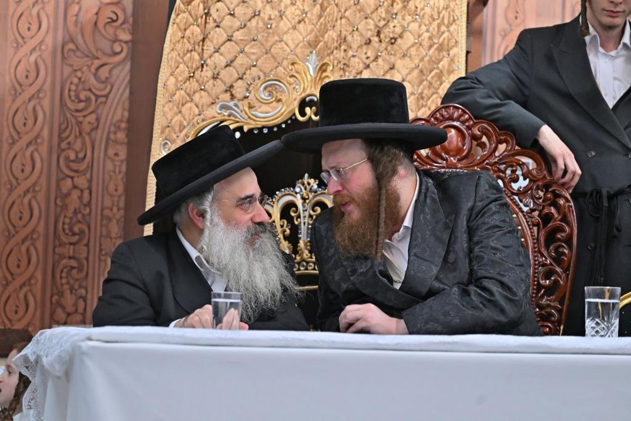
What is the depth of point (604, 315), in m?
4.377
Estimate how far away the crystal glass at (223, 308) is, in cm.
451.5
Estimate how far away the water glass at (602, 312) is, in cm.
441.4
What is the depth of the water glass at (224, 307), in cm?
451.5
